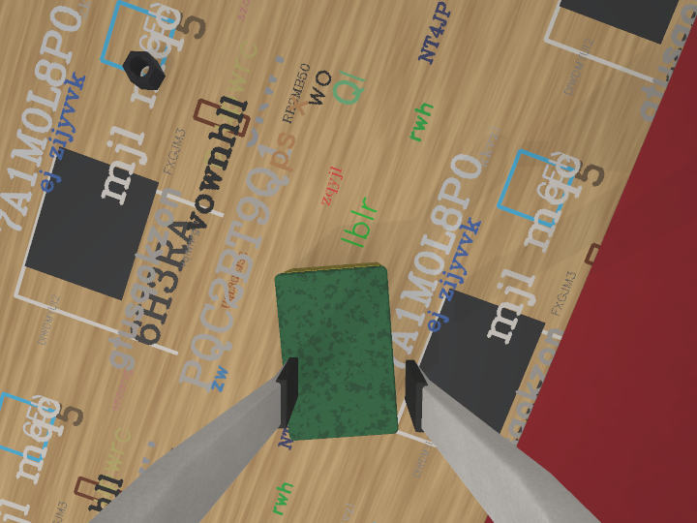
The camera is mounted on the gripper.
the sponge at pixel 339,350 z distance from camera (centimetres) ... 16.8
the nut at pixel 136,68 to the sponge at pixel 339,350 straight line (centimetres) ... 23.0
camera-to-nut at pixel 136,68 distance (centimetres) ... 19.3
greater camera distance (the surface at 472,331, the surface at 313,355) ... surface at 472,331
spatial distance the surface at 65,209 to the surface at 330,466 (centimetres) ... 26.7
distance between the surface at 313,355 and the surface at 472,331 (centimetres) ... 11.7
